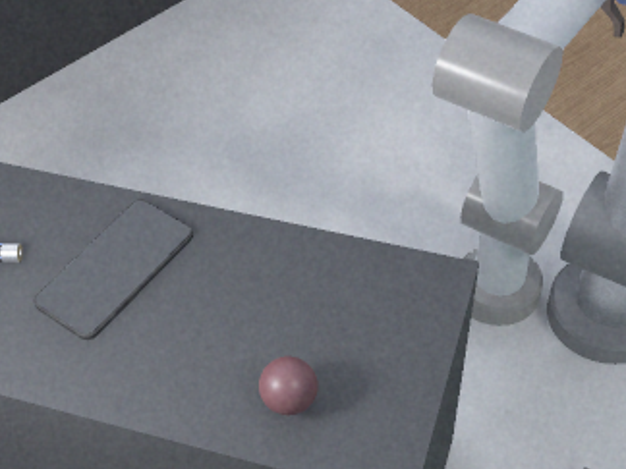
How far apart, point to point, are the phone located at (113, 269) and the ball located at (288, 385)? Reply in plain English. Straight-line distance, the phone located at (113, 269) to the ball located at (288, 385): 8.6 inches.
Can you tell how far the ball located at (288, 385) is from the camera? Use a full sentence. The ball located at (288, 385) appears at a camera distance of 35.2 inches.
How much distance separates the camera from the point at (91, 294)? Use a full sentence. Seen from the camera, the point at (91, 294) lies at a depth of 39.4 inches.
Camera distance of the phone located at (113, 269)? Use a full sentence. The distance between the lens and the phone located at (113, 269) is 40.0 inches.
